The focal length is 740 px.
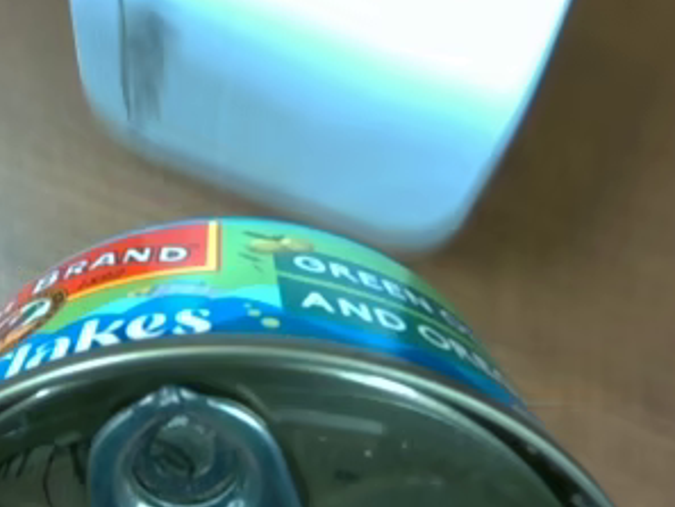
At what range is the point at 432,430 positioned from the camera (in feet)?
0.22

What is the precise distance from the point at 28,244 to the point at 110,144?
0.107 feet

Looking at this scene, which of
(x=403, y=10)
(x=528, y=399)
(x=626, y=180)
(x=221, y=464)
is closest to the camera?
(x=221, y=464)

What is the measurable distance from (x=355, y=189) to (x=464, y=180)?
0.080 ft

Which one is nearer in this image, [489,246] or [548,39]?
[548,39]

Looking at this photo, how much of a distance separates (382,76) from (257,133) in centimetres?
3.4

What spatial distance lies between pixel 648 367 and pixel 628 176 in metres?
0.05

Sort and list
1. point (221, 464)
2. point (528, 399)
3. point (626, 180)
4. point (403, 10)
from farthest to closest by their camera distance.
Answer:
1. point (626, 180)
2. point (528, 399)
3. point (403, 10)
4. point (221, 464)

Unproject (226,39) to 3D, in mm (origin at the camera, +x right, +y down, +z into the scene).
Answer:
(-21, -40, 134)

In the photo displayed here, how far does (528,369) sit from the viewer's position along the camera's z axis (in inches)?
6.69

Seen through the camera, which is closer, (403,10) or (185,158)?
(403,10)

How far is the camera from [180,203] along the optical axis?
17.5cm

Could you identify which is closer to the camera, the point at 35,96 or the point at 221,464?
the point at 221,464

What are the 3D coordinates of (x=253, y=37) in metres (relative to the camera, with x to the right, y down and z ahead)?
(-0.015, -0.039, 0.132)

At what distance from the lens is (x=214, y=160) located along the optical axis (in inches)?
6.64

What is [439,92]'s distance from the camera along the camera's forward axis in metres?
0.13

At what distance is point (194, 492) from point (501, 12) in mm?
96

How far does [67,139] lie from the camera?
0.18 m

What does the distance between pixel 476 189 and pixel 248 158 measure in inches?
1.93

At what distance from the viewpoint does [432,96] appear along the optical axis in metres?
0.13

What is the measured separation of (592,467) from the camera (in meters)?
0.16

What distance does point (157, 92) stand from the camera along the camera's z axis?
154 mm

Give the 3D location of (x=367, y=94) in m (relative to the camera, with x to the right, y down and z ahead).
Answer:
(0.005, -0.029, 0.135)
